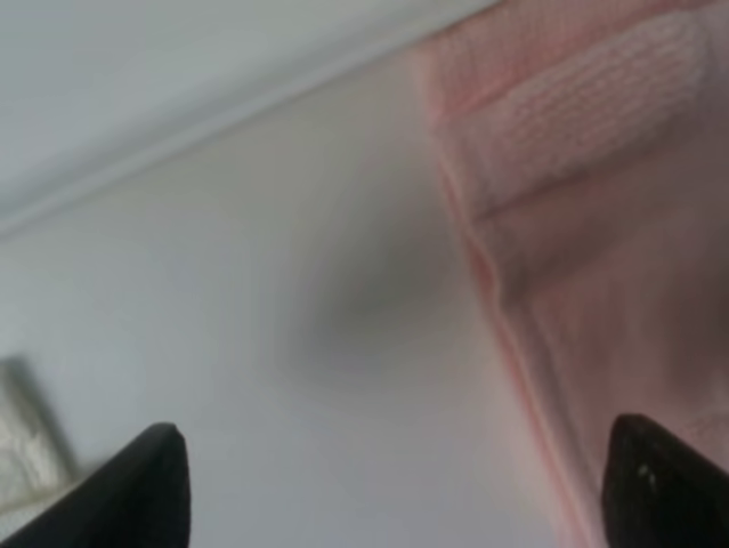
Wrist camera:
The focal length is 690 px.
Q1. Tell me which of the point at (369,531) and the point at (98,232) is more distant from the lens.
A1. the point at (369,531)

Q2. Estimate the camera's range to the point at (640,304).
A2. approximately 14.6cm

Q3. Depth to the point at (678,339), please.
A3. approximately 14.9cm

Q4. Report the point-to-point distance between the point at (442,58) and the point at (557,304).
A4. approximately 5.5cm

